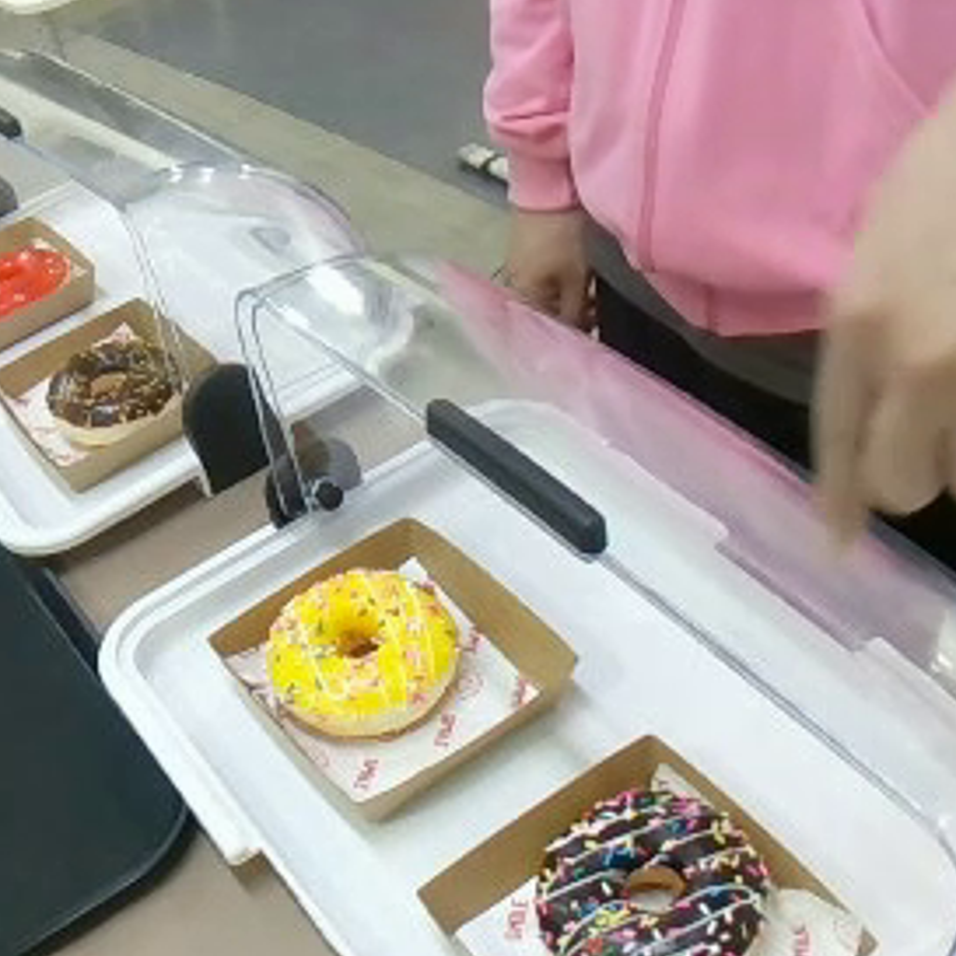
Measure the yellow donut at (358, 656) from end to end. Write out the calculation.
Real size ≈ 9.2 cm
Endpoints: (267, 654), (456, 654)
Size in the image = 456 − 267 = 189 px
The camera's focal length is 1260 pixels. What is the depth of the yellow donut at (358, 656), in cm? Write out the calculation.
Distance = focal length × real size / size in the image = 1260 × 9.2 / 189 = 61.3 cm
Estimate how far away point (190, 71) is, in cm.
338.5
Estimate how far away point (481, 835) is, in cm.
55.7
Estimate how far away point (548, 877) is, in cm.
49.5
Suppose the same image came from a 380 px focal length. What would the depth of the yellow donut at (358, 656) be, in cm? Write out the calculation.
Distance = focal length × real size / size in the image = 380 × 9.2 / 189 = 18.5 cm
